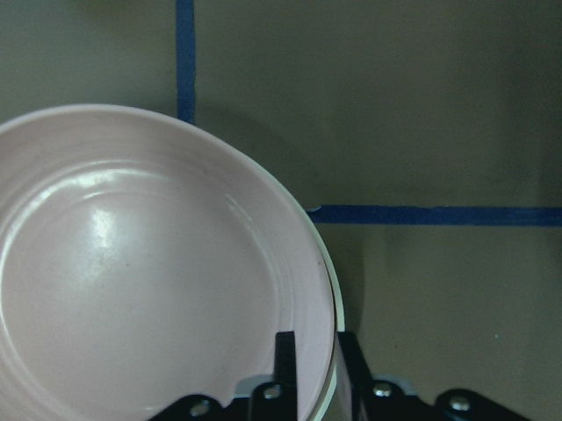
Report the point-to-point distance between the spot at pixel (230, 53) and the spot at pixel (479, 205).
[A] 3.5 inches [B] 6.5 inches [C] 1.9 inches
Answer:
B
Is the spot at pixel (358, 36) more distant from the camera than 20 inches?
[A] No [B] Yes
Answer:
A
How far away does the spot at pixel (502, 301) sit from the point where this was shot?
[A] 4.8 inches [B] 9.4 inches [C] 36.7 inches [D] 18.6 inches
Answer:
B
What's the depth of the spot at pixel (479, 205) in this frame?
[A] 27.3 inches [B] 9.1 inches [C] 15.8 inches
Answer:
B
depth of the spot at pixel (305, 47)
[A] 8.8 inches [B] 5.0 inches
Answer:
A
